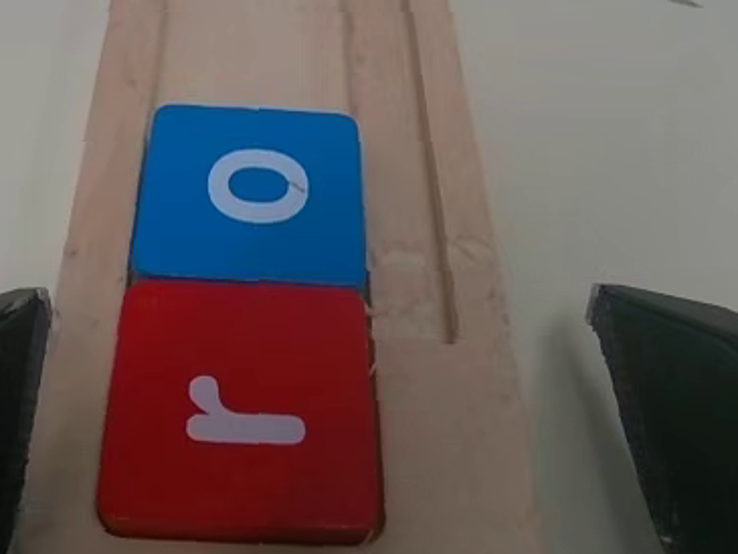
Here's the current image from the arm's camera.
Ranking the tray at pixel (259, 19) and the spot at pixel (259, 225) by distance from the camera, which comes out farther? The tray at pixel (259, 19) is more distant.
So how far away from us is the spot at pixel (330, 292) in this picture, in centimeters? Depth: 9.9 centimeters.
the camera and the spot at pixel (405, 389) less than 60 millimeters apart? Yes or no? no
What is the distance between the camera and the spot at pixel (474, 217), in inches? I'd estimate 4.7 inches.
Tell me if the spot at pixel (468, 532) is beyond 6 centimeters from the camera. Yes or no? yes
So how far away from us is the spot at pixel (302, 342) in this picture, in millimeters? 96 millimeters, roughly.
